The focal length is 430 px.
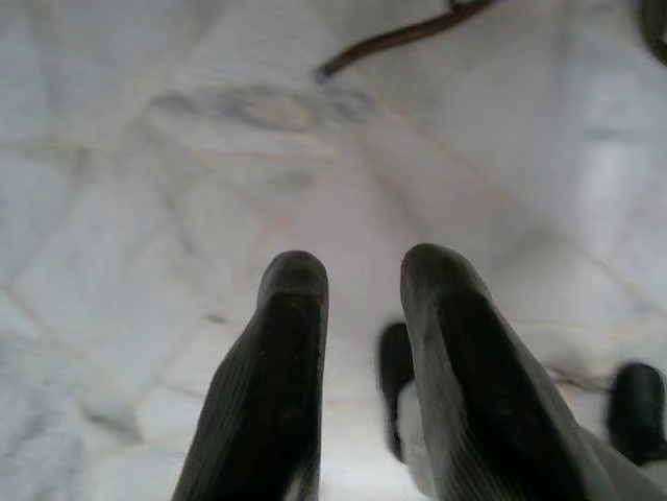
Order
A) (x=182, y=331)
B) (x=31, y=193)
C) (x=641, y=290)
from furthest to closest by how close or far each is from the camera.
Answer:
1. (x=31, y=193)
2. (x=182, y=331)
3. (x=641, y=290)

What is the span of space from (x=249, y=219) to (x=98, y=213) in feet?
0.957

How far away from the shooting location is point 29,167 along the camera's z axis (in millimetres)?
776

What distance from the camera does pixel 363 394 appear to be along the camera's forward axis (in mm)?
626

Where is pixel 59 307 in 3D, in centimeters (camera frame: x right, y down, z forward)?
(-48.9, 9.6, 73.4)

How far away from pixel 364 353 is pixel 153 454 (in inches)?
14.71

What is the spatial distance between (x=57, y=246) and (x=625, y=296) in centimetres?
92.1

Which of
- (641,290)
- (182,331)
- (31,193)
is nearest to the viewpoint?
(641,290)

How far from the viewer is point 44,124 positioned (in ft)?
2.565

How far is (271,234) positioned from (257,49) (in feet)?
1.124

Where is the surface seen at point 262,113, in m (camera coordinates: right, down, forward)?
(-0.131, -0.237, 0.719)

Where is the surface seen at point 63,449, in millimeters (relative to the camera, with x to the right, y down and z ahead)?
(-455, 324, 692)

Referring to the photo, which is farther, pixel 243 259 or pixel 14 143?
pixel 14 143

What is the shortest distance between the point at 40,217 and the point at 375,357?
0.651 metres

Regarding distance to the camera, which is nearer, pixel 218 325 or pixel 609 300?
pixel 609 300

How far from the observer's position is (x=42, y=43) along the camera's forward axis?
0.799 metres

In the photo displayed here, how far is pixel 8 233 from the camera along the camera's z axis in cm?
76.6

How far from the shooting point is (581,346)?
587mm

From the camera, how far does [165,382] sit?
67.6 centimetres

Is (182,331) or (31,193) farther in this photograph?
(31,193)

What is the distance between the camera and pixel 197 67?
764 millimetres

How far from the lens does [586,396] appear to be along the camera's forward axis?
578mm

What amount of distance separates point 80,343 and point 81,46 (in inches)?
21.74
